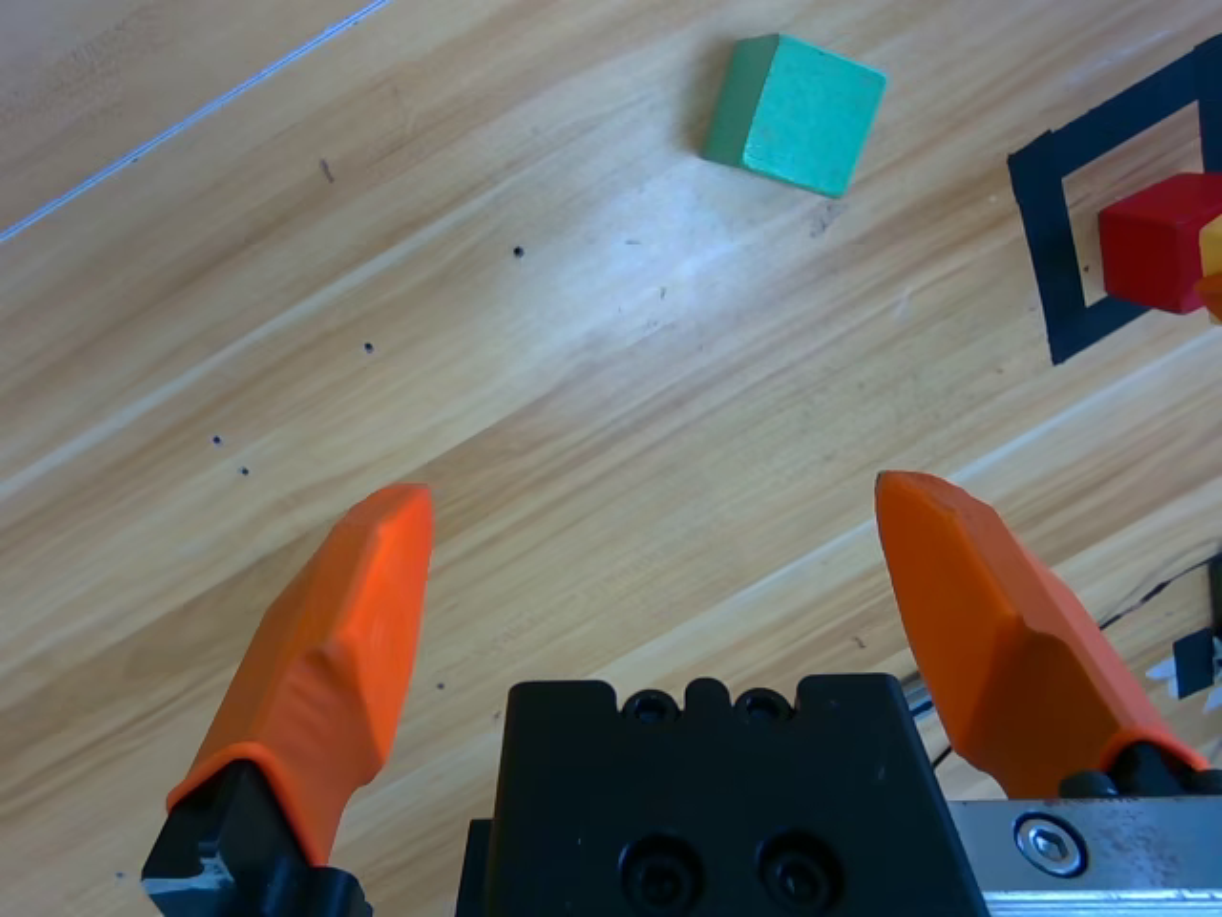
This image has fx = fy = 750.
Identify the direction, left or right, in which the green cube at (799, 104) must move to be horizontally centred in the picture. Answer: left
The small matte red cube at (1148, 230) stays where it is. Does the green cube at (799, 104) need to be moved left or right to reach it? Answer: right
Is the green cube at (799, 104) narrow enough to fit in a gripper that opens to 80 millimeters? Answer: yes
